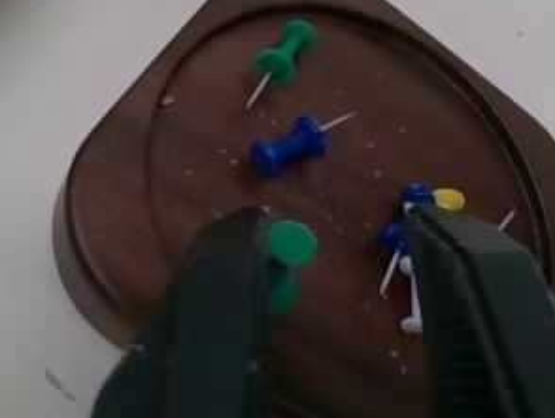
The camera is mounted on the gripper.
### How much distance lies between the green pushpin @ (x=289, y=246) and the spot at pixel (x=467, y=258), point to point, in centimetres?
3.4cm.

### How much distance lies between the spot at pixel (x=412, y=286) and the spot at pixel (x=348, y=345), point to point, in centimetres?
1.9cm.

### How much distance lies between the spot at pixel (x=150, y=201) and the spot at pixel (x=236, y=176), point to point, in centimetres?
1.7cm.

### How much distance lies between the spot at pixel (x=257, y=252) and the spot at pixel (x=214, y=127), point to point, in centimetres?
5.0cm.

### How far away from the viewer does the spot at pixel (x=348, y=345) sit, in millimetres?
125mm.

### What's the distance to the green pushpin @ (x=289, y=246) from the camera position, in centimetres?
10.8cm.

